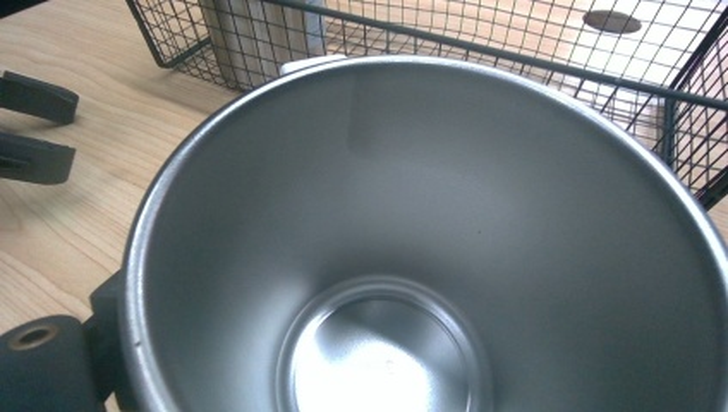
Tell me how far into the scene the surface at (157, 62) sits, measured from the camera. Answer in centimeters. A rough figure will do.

30 centimeters from the camera.

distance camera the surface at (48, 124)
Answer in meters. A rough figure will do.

The depth is 0.27 meters.

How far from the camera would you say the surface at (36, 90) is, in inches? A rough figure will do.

Roughly 10 inches.

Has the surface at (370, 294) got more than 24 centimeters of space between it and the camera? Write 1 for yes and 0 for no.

0

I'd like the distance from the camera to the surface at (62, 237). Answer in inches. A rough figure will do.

8 inches or so.

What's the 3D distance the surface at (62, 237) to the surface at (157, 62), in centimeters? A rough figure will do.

Just about 17 centimeters.

